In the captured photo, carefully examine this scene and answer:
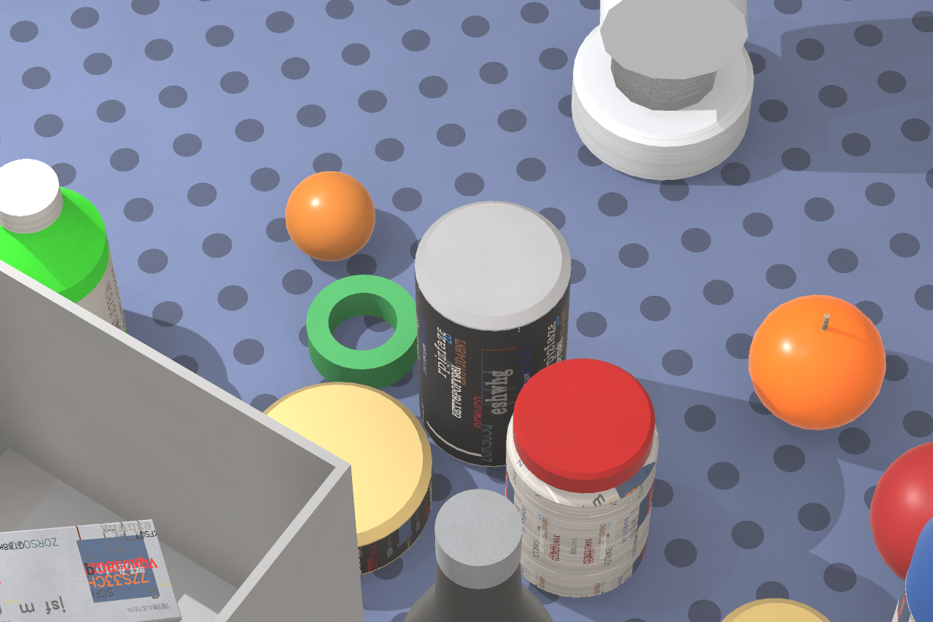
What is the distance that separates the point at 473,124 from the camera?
4.085ft

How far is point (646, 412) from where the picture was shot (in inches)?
40.44

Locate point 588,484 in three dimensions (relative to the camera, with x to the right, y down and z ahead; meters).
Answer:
(0.049, 0.070, 1.016)

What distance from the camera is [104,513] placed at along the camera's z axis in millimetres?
1121

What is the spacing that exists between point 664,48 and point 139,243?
26.9 centimetres

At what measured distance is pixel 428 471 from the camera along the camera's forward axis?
1.099 meters

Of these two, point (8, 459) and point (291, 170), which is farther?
point (291, 170)

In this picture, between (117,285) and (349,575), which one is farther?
(117,285)

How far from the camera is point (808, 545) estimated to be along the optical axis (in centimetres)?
111.4

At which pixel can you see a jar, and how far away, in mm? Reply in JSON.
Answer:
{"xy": [582, 475], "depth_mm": 1012}

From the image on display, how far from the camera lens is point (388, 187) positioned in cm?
122.4

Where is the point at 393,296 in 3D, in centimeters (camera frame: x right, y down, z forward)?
(-3.4, -0.7, 116.6)

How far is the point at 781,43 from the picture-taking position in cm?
127.3

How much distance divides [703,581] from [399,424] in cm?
15.1

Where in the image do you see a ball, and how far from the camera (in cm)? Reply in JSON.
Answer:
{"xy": [330, 215], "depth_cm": 116.7}

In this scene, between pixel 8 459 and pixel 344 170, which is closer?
pixel 8 459

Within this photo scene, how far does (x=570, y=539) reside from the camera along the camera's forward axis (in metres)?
1.050

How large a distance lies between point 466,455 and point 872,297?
0.214 meters

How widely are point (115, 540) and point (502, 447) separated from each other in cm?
22.8
